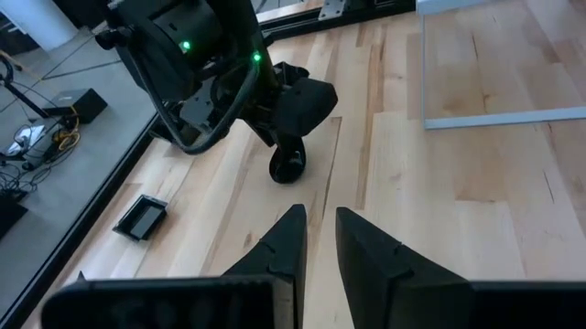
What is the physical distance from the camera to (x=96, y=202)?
18.03 inches

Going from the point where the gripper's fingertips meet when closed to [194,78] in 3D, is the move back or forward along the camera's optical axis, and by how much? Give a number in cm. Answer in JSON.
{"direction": "forward", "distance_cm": 12.1}

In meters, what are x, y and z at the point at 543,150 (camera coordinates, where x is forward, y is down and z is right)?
(0.294, -0.017, 0.249)

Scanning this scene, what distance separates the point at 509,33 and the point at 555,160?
0.24 meters

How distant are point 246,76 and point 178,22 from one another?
3.06 inches

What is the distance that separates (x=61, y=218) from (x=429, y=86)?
96.10 inches

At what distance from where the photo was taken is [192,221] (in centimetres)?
38.7

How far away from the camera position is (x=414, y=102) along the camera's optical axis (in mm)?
395

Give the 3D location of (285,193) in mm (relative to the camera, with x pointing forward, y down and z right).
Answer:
(368, 33, -13)

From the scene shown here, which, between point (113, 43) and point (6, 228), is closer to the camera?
point (113, 43)

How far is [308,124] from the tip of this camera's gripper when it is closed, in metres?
0.18

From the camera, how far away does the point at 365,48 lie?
0.52 m

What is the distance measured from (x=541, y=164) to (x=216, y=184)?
1.234 ft

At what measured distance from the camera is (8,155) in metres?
2.55

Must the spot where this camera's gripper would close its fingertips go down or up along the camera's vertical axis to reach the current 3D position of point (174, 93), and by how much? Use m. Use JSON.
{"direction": "up", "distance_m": 0.078}

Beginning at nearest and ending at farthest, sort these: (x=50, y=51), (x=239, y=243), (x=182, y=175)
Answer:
(x=239, y=243) → (x=182, y=175) → (x=50, y=51)

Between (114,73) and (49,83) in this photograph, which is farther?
(49,83)

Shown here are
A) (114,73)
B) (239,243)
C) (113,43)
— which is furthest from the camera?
(114,73)

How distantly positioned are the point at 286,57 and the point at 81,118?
118.98 inches

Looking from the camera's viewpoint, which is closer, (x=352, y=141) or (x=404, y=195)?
(x=404, y=195)

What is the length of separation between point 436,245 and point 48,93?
14.388ft

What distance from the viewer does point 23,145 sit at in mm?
2594

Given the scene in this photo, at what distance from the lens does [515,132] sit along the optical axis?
1.040ft

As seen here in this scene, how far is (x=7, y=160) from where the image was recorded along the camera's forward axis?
259.7 centimetres

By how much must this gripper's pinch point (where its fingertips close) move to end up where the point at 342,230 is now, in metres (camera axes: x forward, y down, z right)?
(-0.018, 0.001, 0.005)

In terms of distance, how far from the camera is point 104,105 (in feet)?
9.65

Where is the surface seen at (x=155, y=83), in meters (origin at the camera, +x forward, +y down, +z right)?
(0.240, -0.068, -0.114)
